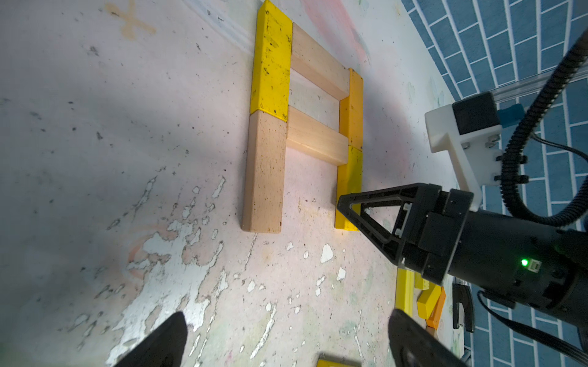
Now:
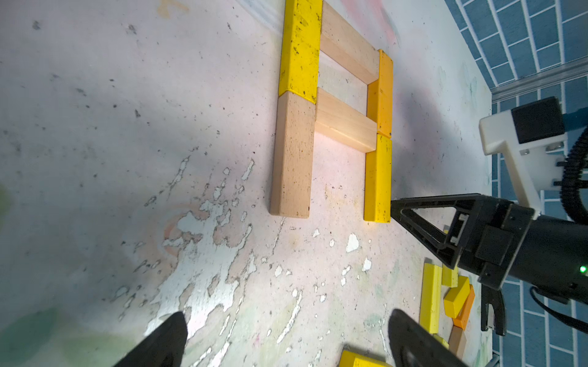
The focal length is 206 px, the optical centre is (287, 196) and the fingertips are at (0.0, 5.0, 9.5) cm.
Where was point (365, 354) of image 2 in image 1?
[341, 362]
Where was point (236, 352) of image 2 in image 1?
out of view
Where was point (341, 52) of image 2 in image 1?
[312, 71]
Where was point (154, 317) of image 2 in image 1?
[117, 344]
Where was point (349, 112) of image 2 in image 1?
[321, 128]
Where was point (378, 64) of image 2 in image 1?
[349, 82]
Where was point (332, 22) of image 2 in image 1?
[303, 43]
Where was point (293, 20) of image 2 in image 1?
[263, 42]
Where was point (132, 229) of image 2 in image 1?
[93, 254]
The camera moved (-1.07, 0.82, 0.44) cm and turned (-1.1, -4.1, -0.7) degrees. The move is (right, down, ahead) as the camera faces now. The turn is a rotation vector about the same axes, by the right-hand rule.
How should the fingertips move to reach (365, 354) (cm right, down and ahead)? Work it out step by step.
In image 1: (341, 362)
Lens distortion: small
Corrected for the turn = (341, 362) rotated by (1.1, 4.1, 0.7) degrees = (354, 360)
Shift in x = 354 − 365 = -11 px
Pixels from centre = 354 − 287 = 67 px
Depth = (focal length × move right − pixels from centre × move ahead) ÷ shift = (206 × (-1.07) − 67 × 0.44) ÷ (-11) = (-220.42 − 29.48) ÷ (-11) = -249.9 ÷ (-11) = 22.7 cm
Right of the camera ≈ 8.7 cm
Down from the camera ≈ 16.3 cm
From the fingertips = (right, down, depth) − fingertips = (8.7, 16.3, 22.7) − (0.0, 5.0, 9.5) = (8.7, 11.3, 13.2) cm
If I closed now, would that point be between the fingertips? no
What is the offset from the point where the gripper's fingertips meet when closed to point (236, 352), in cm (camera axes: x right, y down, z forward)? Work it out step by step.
In image 1: out of view, so can't triangulate
Estimated depth ≈ 13.9 cm
Right of the camera ≈ -3.4 cm
Down from the camera ≈ 9.9 cm
From the fingertips = (right, down, depth) − fingertips = (-3.4, 9.9, 13.9) − (0.0, 5.0, 9.5) = (-3.4, 4.9, 4.4) cm
If I closed now, would that point be between the fingertips? no
